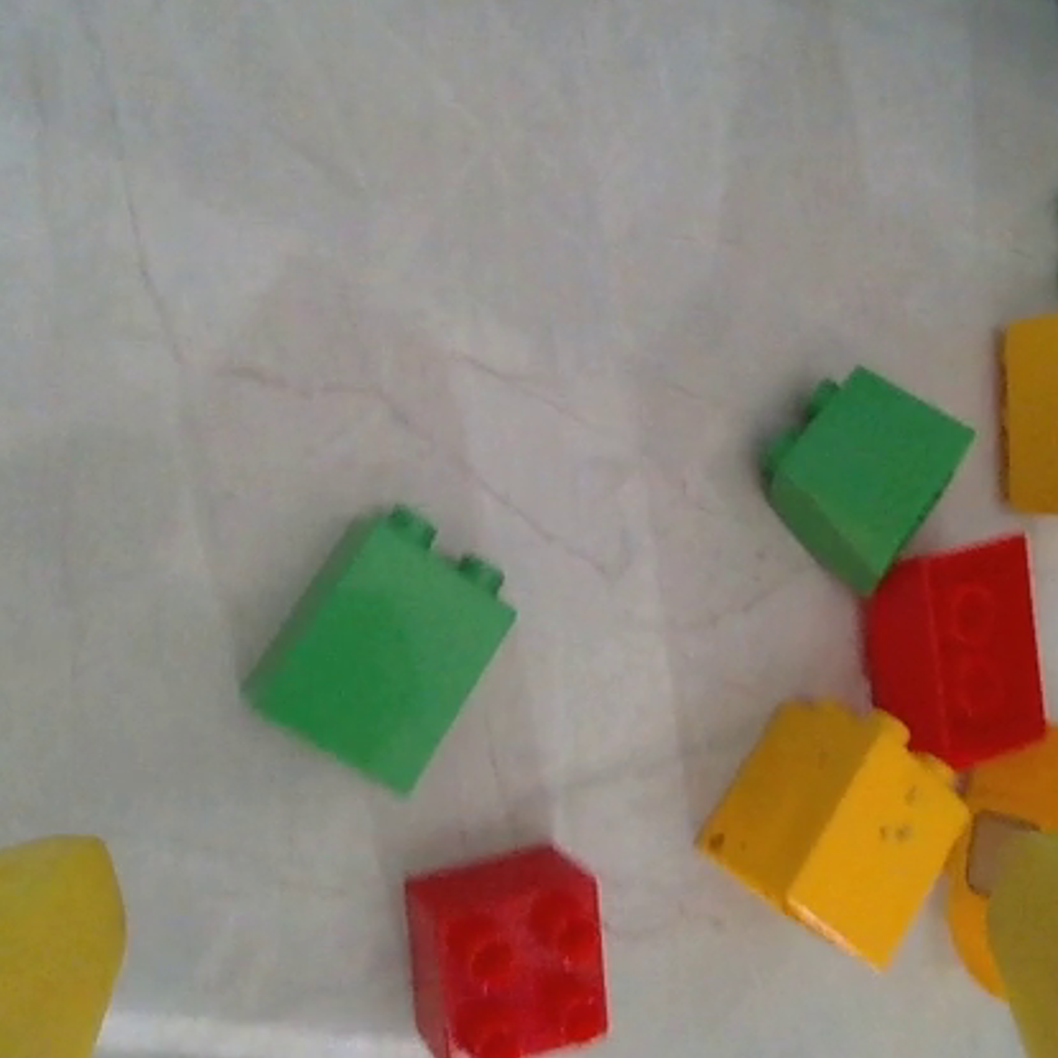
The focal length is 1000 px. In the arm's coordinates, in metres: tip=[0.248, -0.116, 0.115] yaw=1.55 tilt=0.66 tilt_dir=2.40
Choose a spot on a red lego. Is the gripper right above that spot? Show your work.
Red lego: at (503, 962)
Going straight down, the gripper lands at: (324, 732)
Gap right in the picture ≈ 0.030 m
Gap up in the picture ≈ -0.042 m
Picture right, in the arm's axes = (cos(yaw), sin(yaw)) = (cos(1.55), sin(1.55)) = (0.021, 1.000)
Picture up, in the arm's axes = (-sin(yaw), cos(yaw)) = (-1.000, 0.021)
Move = gap right × picture right + gap up × picture up = 0.030 × (0.021, 1.000) + (-0.042) × (-1.000, 0.021) = (0.043, 0.029) m
New position = tip + move = (0.248, -0.116) + (0.043, 0.029) = (0.291, -0.087) m
Distance to move = √(0.043² + 0.029²) = 0.052 m
Lined up (within 0.02 m)? 0.052 ≥ 0.02, so no
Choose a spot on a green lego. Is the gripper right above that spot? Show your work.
Green lego: at (376, 651)
Going straight down, the gripper lands at: (324, 732)
Gap right in the picture ≈ 0.009 m
Gap up in the picture ≈ 0.012 m
Picture right, in the arm's axes = (cos(yaw), sin(yaw)) = (cos(1.55), sin(1.55)) = (0.021, 1.000)
Picture up, in the arm's axes = (-sin(yaw), cos(yaw)) = (-1.000, 0.021)
Move = gap right × picture right + gap up × picture up = 0.009 × (0.021, 1.000) + 0.012 × (-1.000, 0.021) = (-0.012, 0.009) m
New position = tip + move = (0.248, -0.116) + (-0.012, 0.009) = (0.236, -0.107) m
Distance to move = √((-0.012)² + 0.009²) = 0.015 m
Lined up (within 0.02 m)? 0.015 < 0.02, so yes
